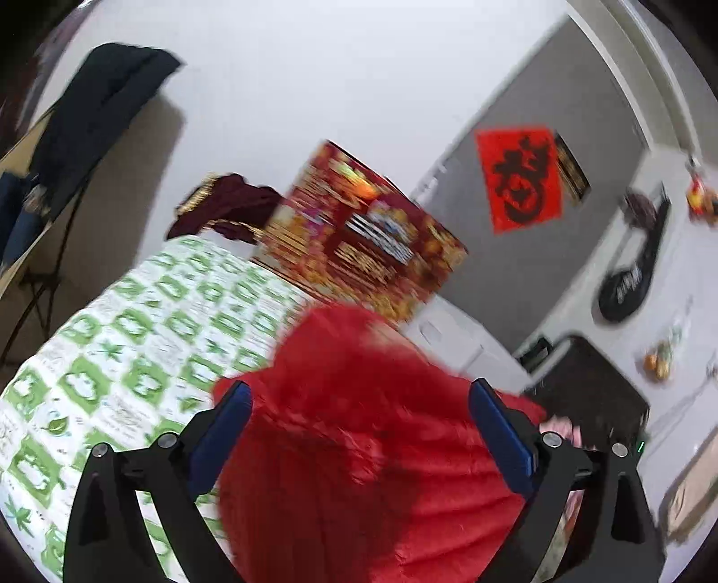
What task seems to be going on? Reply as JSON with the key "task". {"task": "handling a red puffy fabric item beside a bed"}
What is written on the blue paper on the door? The paper is red, with a black character.
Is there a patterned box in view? Yes, a colourful patterned box is in the background.
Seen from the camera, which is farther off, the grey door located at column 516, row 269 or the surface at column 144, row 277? That's the grey door located at column 516, row 269.
